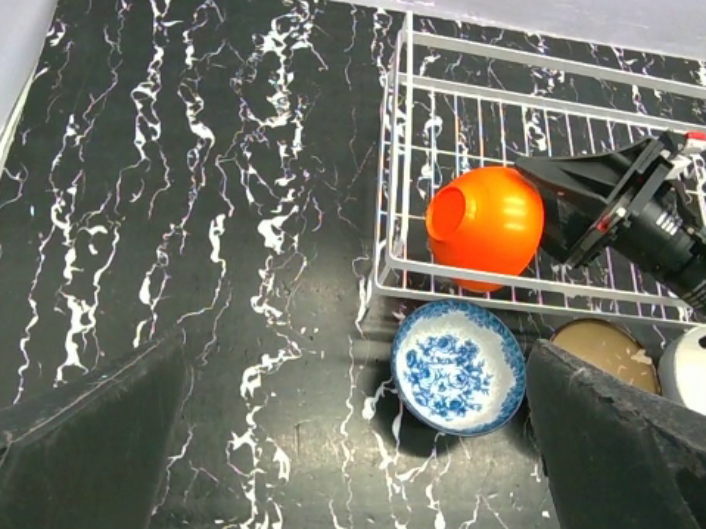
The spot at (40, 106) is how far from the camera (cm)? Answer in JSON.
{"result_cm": 59}
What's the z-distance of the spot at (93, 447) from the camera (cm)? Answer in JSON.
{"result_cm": 10}
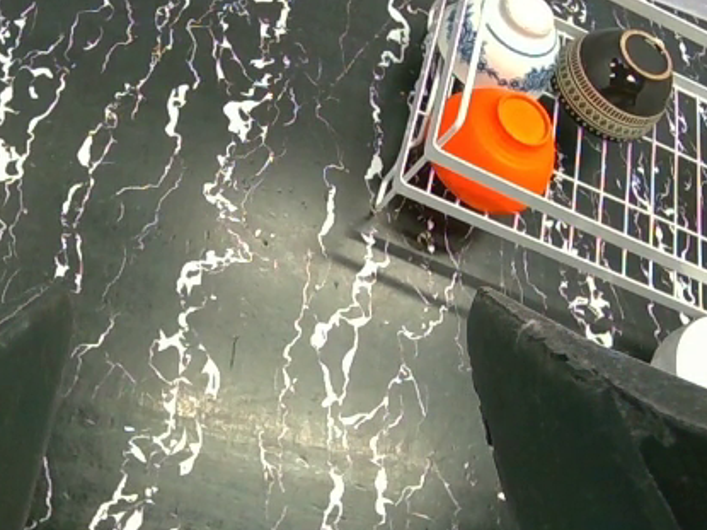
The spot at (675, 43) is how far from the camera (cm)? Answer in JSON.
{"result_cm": 81}
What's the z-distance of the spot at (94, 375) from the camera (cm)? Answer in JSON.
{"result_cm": 43}
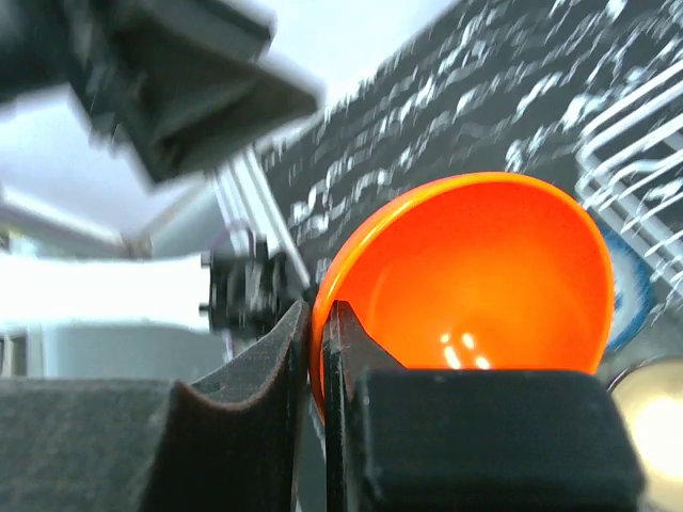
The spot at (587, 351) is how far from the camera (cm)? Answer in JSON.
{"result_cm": 15}
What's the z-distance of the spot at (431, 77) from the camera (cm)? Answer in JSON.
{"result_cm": 56}
